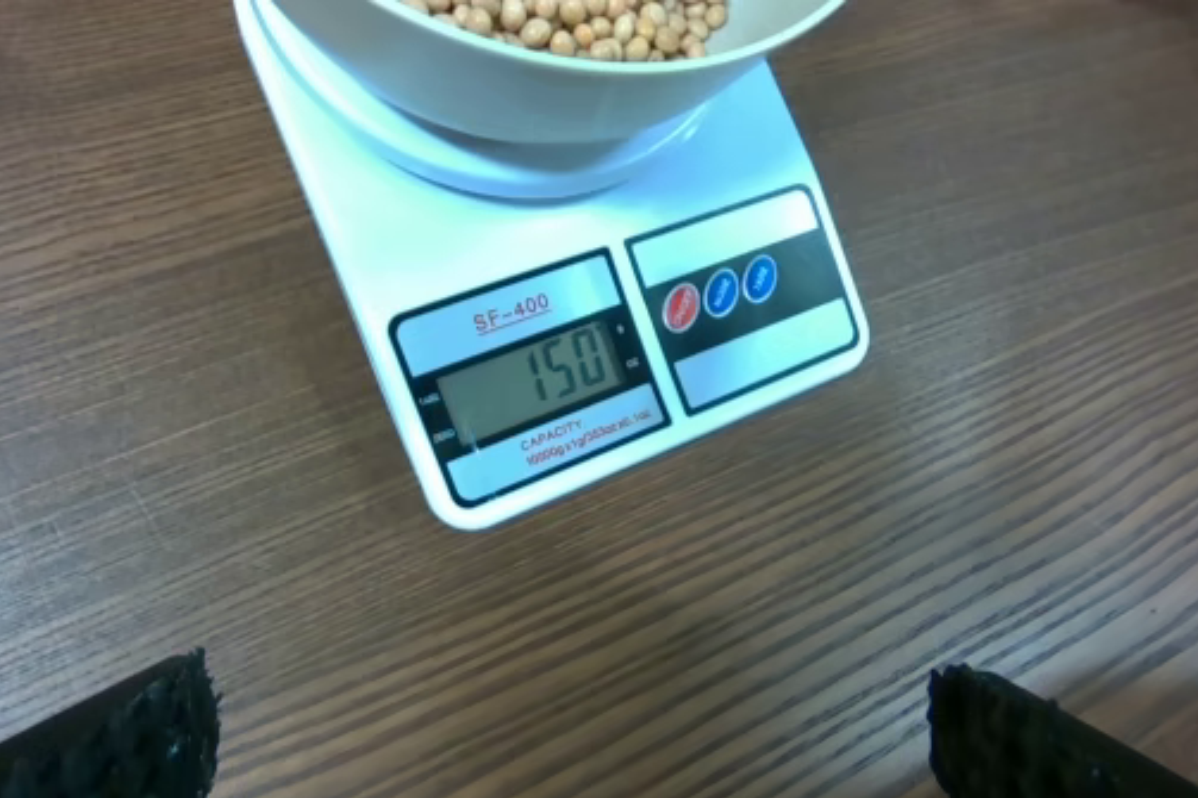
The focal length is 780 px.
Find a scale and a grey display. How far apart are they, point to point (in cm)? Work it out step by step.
Scale: pixel (603, 298), depth ≈ 22.4 cm
Grey display: pixel (551, 372), depth ≈ 21.9 cm
Offset in the image plane ≈ 2.6 cm
Depth offset = 22.4 - 21.9 = 0.5 cm
Distance = √(offset in the image plane² + depth offset²) = √(2.6² + 0.5²) = 2.6 cm
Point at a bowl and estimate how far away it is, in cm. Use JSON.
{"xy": [508, 94], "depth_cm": 15.3}
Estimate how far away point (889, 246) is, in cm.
27.7
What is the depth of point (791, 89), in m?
0.277
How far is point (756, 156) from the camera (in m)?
0.242
